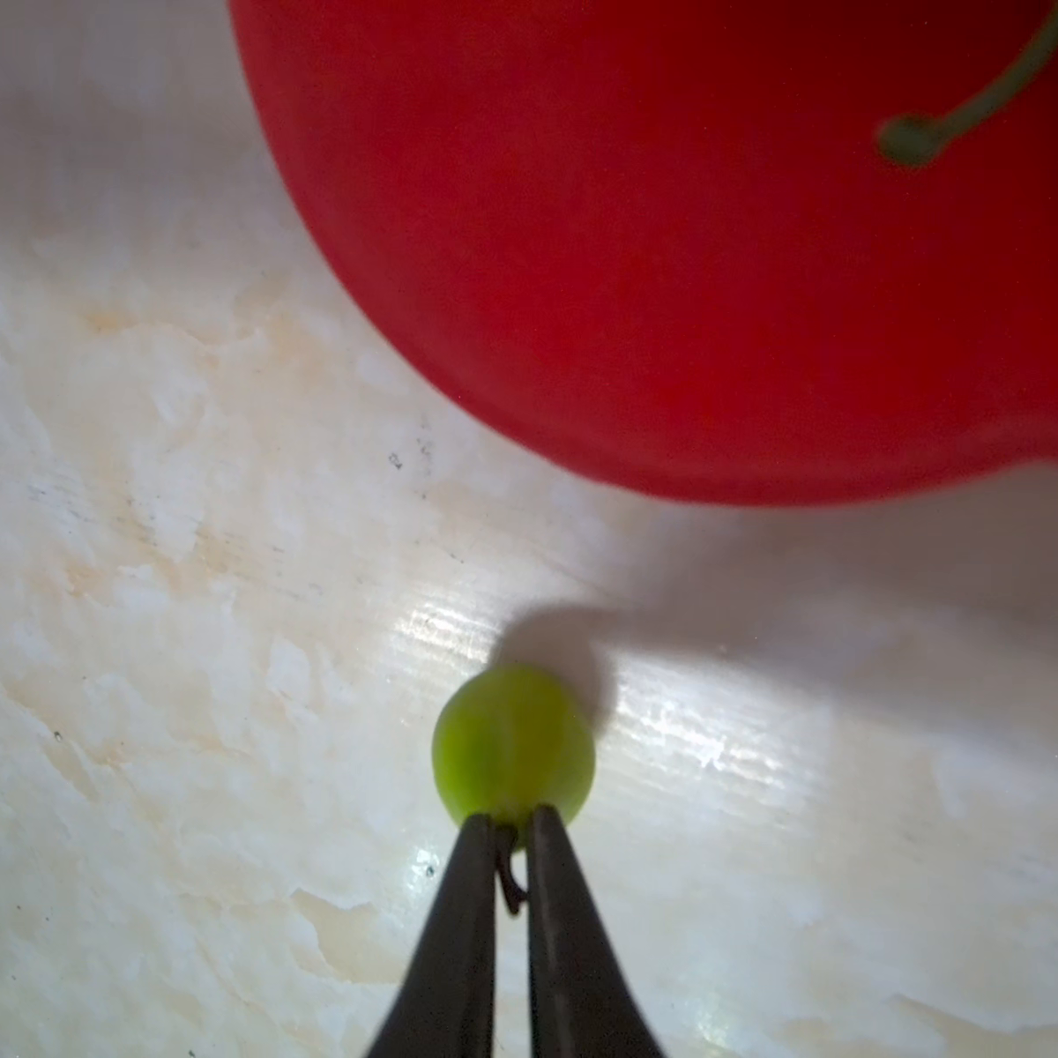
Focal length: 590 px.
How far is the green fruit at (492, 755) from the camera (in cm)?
11.1
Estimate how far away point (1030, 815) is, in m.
0.098
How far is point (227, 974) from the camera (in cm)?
19.8
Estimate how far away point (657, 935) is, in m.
0.131
